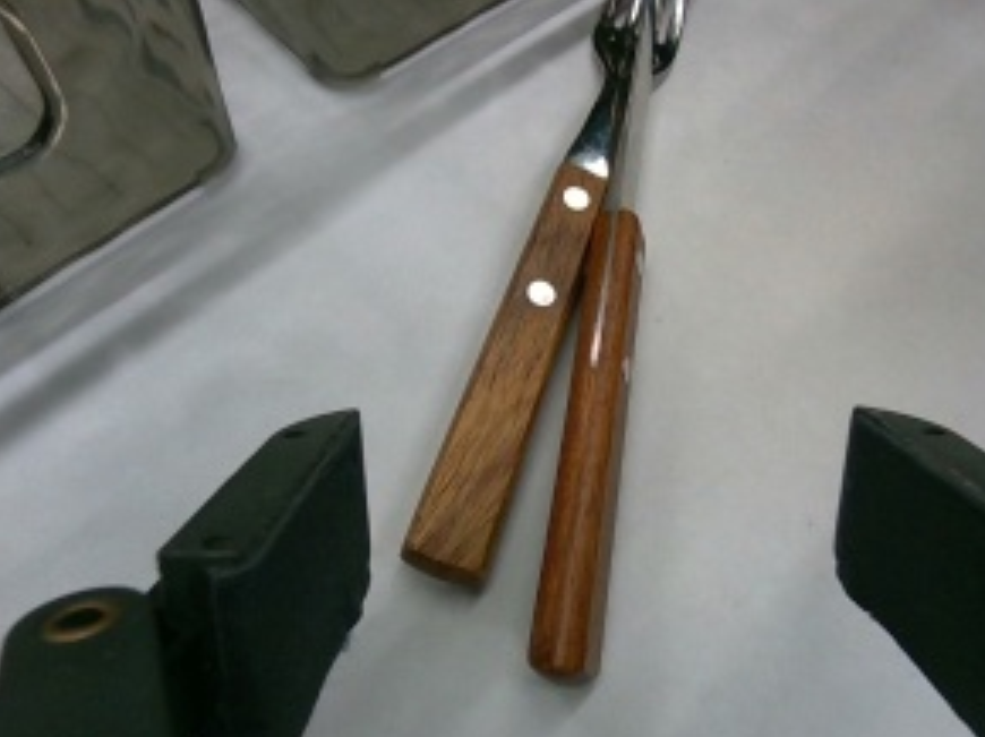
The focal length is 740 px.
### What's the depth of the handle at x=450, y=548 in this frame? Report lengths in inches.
5.3 in

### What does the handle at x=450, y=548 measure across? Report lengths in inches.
0.6 in

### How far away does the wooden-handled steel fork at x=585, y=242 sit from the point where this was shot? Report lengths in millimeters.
164 mm

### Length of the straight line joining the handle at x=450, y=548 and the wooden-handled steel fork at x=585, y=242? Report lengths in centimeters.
7.4 cm

